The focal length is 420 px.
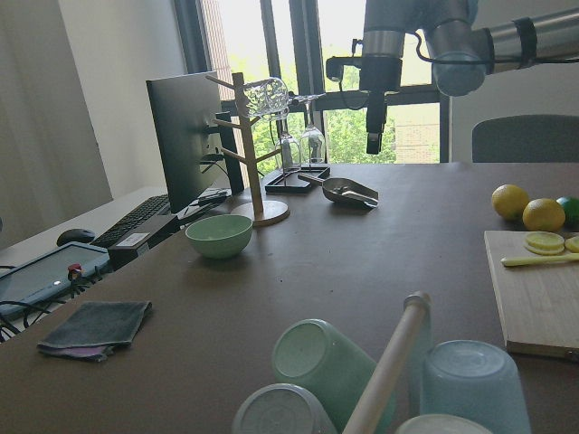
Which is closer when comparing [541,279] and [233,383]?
[233,383]

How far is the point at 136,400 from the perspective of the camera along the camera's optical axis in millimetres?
492

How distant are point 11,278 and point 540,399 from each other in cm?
112.3

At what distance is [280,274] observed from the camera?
29.27 inches

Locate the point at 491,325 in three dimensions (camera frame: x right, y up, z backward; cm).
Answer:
(26.1, -13.8, -54.3)

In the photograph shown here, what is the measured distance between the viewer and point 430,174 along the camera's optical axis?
118.2 centimetres

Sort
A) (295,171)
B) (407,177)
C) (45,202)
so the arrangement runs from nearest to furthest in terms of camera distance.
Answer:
(407,177) < (295,171) < (45,202)

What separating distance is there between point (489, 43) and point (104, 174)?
220.9 cm

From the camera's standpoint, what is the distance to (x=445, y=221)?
87.0 centimetres

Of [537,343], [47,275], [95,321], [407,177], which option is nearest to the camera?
[537,343]

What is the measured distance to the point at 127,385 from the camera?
0.52m

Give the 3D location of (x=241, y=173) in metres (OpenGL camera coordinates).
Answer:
(-0.147, 0.140, -1.270)

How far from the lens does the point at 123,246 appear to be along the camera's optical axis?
3.453 ft

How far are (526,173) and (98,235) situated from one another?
125.3 cm

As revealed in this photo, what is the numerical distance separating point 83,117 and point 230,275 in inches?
75.93

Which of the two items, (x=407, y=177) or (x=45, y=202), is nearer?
(x=407, y=177)

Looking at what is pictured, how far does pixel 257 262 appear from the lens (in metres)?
0.80

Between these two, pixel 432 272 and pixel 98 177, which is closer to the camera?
pixel 432 272

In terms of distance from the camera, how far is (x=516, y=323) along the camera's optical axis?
520mm

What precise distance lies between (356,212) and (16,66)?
2.24 m

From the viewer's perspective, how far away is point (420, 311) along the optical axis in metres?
0.30

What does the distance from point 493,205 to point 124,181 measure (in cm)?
218.0

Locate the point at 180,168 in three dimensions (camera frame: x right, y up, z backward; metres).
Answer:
(-0.276, 0.128, -1.061)
